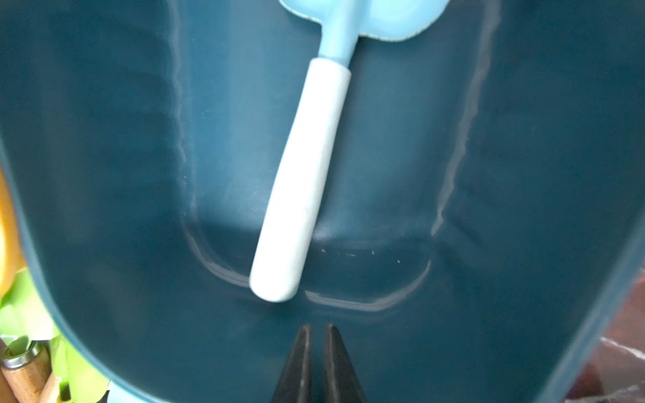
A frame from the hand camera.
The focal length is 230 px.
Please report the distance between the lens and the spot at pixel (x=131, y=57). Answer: 0.10 meters
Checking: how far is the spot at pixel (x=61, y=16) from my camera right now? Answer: 0.07 meters
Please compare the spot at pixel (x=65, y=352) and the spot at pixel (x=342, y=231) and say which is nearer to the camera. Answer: the spot at pixel (x=342, y=231)
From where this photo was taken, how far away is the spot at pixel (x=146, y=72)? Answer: 0.10 meters
